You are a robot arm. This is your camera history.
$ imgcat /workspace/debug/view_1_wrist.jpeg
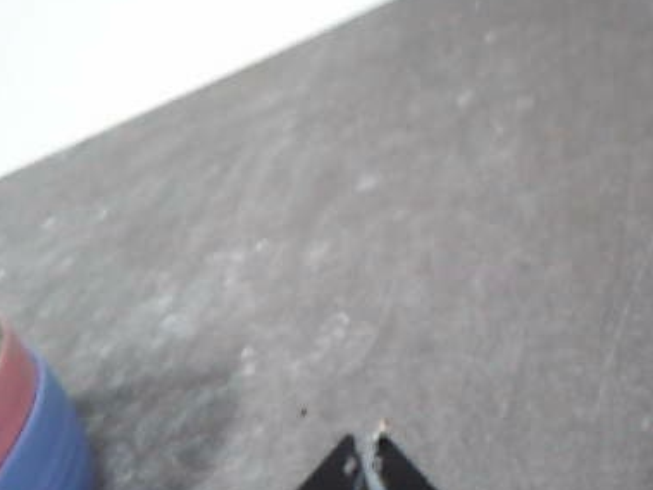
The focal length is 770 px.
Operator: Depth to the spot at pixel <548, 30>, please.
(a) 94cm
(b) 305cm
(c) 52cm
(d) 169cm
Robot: c
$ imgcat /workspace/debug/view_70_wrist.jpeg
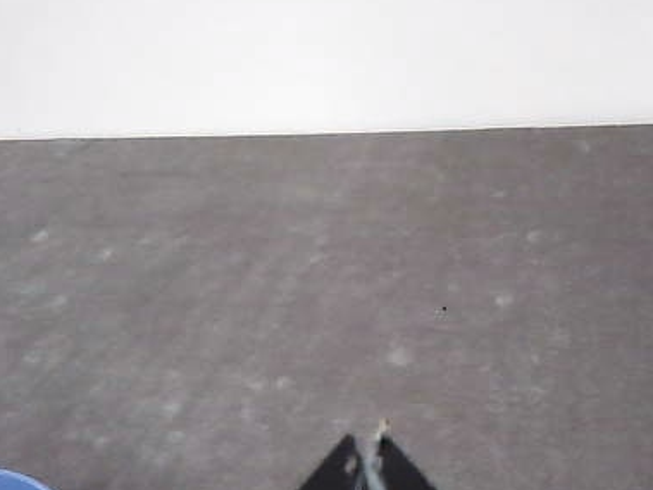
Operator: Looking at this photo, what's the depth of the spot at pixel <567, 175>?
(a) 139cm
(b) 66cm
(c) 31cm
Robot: b
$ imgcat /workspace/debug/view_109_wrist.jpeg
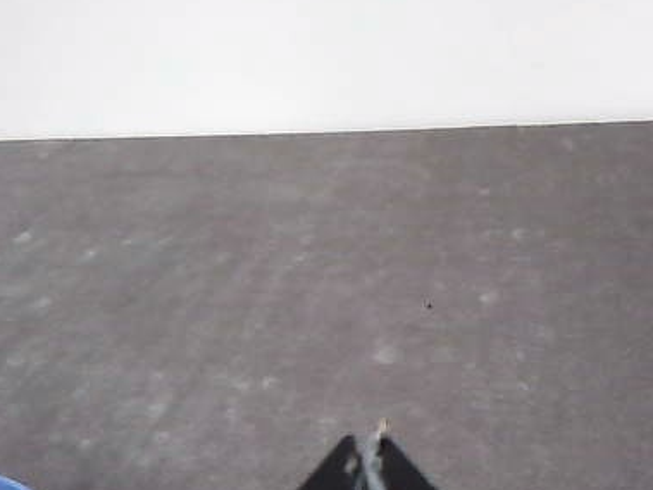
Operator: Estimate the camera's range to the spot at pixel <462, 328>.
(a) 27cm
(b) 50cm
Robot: b
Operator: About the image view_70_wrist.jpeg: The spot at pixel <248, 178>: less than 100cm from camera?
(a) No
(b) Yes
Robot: b
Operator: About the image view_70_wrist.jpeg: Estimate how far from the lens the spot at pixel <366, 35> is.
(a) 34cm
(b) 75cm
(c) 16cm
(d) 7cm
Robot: b
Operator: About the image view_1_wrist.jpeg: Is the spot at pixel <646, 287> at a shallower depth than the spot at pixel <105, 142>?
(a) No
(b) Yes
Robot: b
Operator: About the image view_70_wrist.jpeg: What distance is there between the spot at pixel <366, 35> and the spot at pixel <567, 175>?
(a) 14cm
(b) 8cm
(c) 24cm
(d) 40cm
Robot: c
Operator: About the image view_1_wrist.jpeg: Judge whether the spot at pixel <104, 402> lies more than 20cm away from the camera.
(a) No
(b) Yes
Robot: b
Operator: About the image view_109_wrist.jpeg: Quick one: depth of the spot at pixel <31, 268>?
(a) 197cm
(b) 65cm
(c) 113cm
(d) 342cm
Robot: b
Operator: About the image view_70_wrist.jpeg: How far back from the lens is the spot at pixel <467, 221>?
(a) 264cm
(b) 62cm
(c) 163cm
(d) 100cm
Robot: b
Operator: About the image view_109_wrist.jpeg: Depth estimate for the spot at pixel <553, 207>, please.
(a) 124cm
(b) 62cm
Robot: b
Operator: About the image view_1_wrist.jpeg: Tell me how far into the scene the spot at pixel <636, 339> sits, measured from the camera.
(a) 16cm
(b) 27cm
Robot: b
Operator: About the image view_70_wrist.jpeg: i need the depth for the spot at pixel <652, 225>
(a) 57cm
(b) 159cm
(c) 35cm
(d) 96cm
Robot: a
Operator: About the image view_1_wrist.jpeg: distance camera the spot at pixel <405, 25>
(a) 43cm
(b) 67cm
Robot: b
